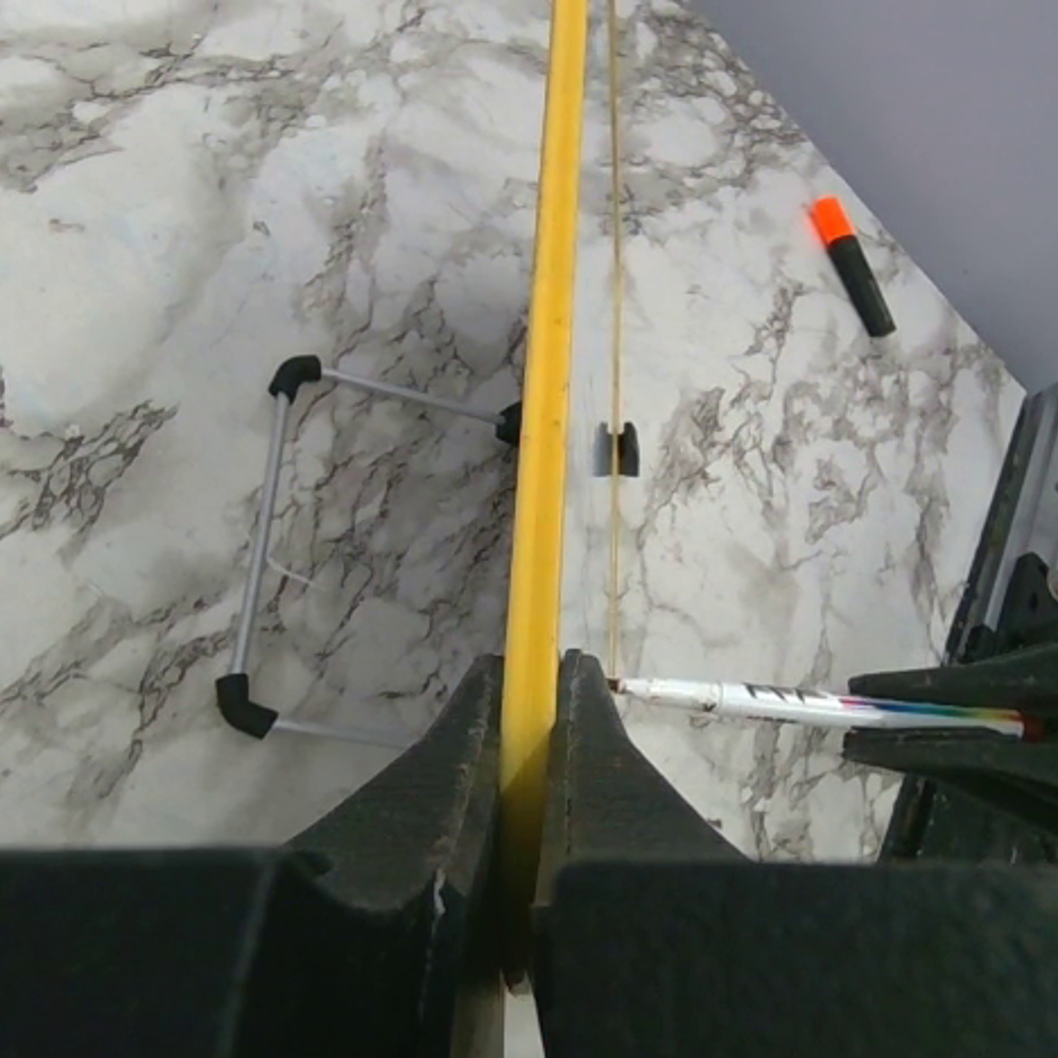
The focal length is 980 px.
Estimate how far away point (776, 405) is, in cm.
58.8
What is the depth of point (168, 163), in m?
0.41
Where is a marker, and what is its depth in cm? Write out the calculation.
Pixel: (830, 215)
Opposite edges: (821, 199), (885, 336)
Span in pixels = sqrt((885 - 821)^2 + (336 - 199)^2) = 151 px
Physical span: about 11.0 cm
Depth = focal length * physical span / span in pixels = 980 * 11.0 / 151 = 71.4 cm
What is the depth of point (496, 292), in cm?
48.9
